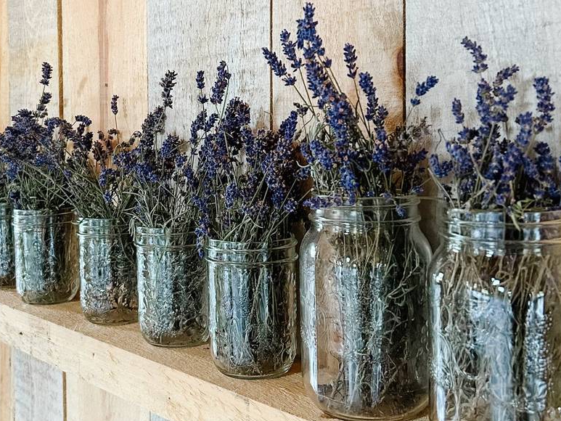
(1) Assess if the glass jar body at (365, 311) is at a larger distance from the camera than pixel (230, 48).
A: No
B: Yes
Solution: A: No
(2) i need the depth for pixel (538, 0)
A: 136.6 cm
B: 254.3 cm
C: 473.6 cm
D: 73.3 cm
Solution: D: 73.3 cm
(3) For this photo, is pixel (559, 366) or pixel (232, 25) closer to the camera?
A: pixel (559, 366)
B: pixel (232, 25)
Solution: A: pixel (559, 366)
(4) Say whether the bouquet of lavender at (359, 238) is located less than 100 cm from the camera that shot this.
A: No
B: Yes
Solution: B: Yes
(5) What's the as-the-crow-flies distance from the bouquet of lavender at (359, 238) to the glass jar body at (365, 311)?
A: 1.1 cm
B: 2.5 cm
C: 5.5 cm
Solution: C: 5.5 cm
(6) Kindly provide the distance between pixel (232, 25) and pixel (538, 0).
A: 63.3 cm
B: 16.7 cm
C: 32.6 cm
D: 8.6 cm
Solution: C: 32.6 cm
